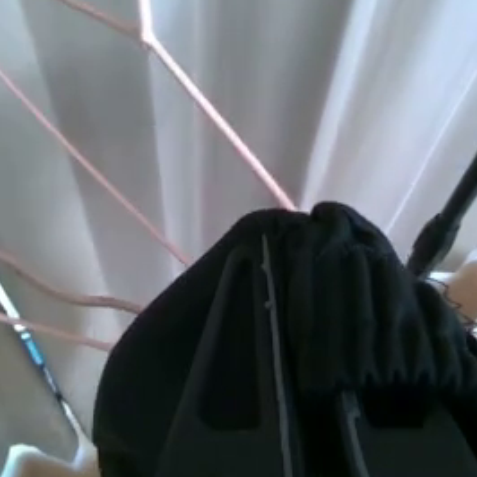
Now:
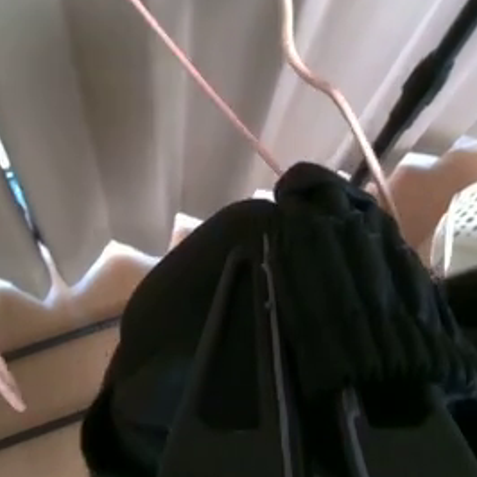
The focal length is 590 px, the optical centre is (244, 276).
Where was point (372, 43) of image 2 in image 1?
[374, 187]
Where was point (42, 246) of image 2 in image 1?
[65, 405]
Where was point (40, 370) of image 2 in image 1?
out of view
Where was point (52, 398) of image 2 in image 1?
out of view
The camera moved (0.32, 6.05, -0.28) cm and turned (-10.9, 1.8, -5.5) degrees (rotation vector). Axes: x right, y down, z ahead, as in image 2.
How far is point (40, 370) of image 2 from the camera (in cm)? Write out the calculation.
Match in image 1: out of view, so can't triangulate
Depth: about 120.2 cm
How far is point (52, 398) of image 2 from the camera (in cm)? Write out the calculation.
Match in image 1: out of view, so can't triangulate
Depth: about 118.6 cm
